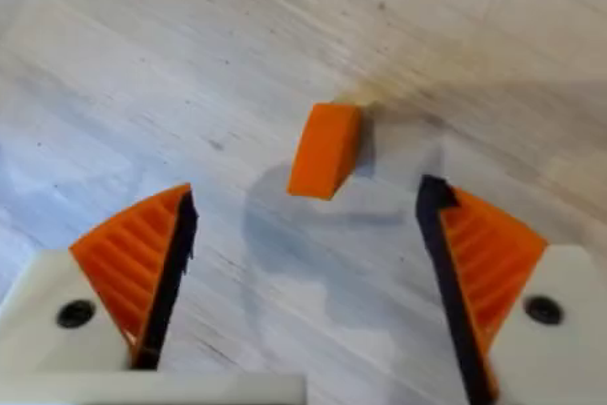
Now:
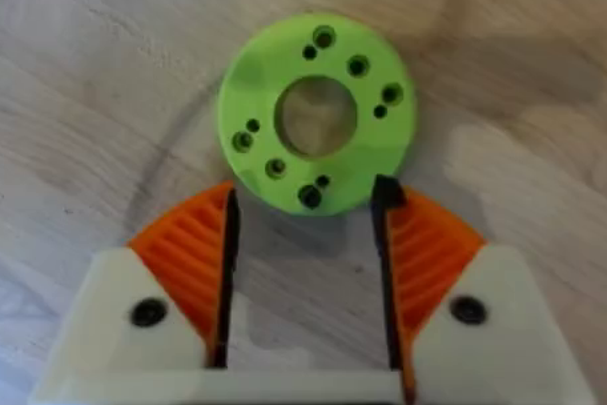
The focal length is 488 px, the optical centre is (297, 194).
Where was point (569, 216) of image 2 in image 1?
out of view
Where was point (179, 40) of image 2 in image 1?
out of view
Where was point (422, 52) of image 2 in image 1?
out of view
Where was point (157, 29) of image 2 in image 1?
out of view
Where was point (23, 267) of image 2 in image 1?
[100, 25]
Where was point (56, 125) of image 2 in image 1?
out of view
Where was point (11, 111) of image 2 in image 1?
out of view
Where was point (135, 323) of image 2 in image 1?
on the gripper
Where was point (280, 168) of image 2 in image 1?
out of view
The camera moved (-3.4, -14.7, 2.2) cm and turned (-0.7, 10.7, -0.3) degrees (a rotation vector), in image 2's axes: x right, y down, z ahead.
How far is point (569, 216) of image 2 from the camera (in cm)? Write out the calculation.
Match in image 1: out of view, so can't triangulate
Depth ~ 23.9 cm
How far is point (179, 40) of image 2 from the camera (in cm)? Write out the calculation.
Match in image 1: out of view, so can't triangulate
Depth ~ 22.8 cm
